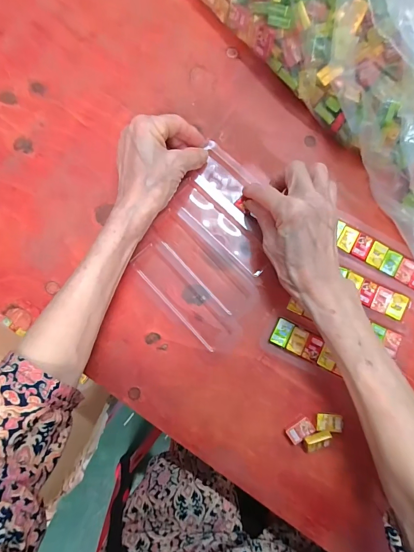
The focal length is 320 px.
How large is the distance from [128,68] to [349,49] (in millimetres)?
231

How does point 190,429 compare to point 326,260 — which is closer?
point 326,260

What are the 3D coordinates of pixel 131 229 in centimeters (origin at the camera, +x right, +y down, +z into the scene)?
(-6.5, -3.9, 27.4)

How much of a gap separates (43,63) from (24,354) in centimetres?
32.3

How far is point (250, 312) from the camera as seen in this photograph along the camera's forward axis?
322mm

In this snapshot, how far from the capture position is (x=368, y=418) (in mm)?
257

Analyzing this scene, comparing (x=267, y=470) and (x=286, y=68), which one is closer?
(x=267, y=470)

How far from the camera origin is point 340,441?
0.999ft

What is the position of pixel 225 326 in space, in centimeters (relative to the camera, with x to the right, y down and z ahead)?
(1.8, 5.2, 32.0)

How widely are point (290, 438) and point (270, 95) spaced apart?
36.4cm

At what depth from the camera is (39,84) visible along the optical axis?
357 mm

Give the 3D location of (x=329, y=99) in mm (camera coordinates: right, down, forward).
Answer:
(128, -182, 342)

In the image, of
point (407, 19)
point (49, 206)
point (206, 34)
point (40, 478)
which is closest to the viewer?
point (40, 478)

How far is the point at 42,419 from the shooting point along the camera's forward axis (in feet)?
0.79

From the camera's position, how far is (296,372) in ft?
1.04

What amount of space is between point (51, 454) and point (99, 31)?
1.435 ft

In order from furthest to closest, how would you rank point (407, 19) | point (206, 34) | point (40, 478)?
point (206, 34) → point (407, 19) → point (40, 478)

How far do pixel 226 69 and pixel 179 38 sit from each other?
6.5cm

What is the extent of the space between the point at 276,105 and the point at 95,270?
0.27 metres

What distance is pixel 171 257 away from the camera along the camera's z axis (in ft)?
1.08

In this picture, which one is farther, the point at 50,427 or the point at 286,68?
the point at 286,68

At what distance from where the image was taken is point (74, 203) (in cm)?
33.5

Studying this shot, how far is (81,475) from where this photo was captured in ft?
1.18
